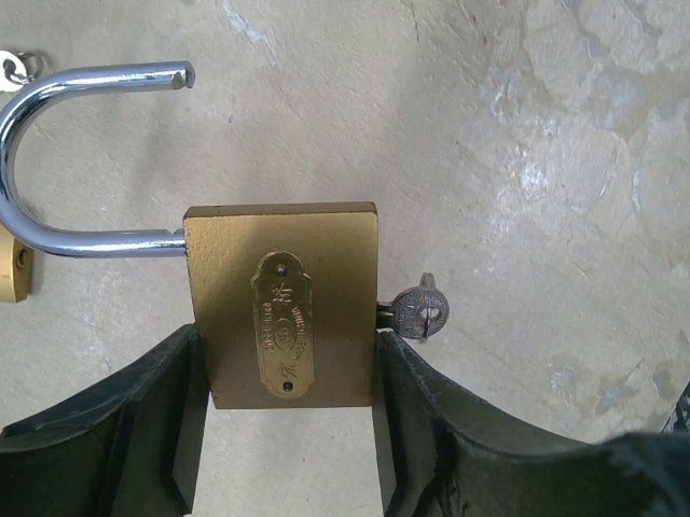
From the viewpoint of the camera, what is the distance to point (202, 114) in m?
0.183

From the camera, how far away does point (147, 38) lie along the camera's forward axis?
17.7 cm

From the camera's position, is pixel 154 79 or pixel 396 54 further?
pixel 396 54

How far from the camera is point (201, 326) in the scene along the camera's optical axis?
0.422ft

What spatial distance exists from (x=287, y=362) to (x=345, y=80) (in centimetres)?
11.3

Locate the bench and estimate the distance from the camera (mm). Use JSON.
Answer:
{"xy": [554, 162], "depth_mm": 193}

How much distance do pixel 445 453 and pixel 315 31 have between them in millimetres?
163

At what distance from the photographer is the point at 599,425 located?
0.699 feet

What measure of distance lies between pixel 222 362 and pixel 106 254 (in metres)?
0.045

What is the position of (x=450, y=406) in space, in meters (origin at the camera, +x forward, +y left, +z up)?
(0.085, -0.019, -0.027)

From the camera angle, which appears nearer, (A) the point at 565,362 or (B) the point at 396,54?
(B) the point at 396,54

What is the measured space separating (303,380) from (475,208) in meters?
0.104

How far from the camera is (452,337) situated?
0.665 feet

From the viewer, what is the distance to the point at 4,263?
17.6cm

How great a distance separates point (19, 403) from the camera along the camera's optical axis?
197 mm

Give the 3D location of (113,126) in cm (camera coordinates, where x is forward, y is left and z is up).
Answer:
(18.1, 9.3, 5.3)

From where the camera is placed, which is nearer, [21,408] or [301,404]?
[301,404]

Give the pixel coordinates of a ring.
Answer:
(32, 65)

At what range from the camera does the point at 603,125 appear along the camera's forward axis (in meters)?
0.192
